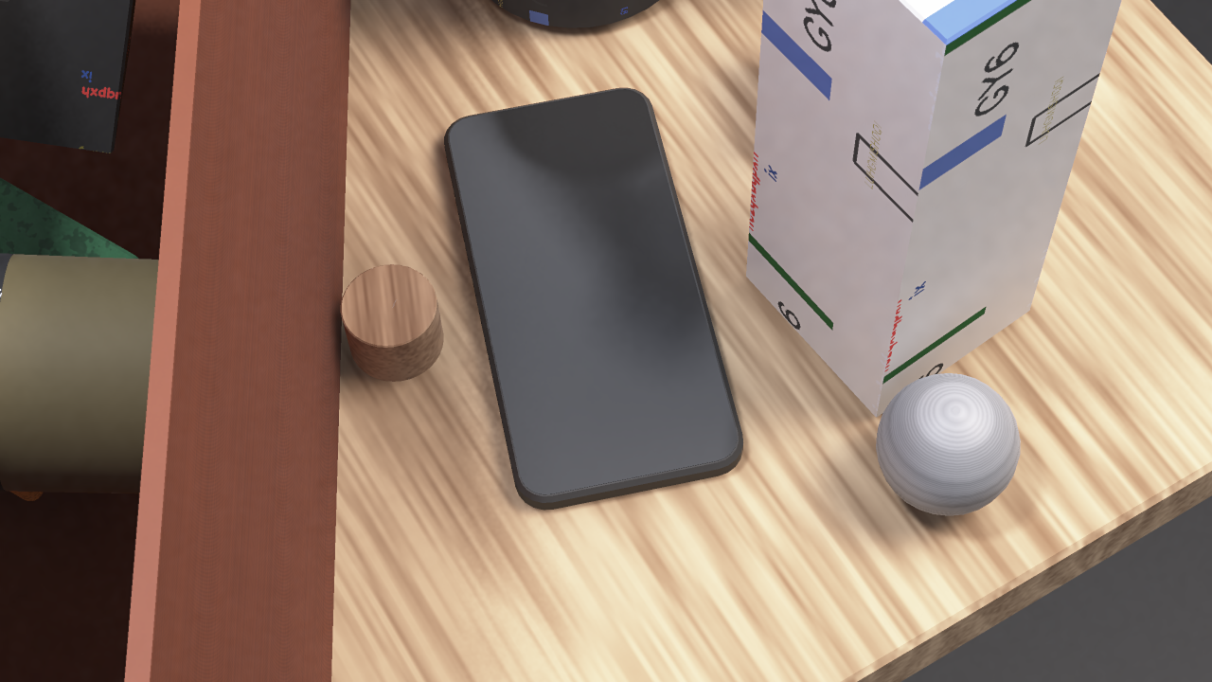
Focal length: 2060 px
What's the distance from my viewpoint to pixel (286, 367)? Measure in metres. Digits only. 0.552
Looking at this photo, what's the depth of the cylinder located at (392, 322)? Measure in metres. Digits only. 0.644
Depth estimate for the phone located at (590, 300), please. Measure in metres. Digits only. 0.663
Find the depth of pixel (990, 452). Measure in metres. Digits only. 0.599
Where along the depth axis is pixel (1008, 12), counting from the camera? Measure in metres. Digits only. 0.493
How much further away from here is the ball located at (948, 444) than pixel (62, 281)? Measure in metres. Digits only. 0.093
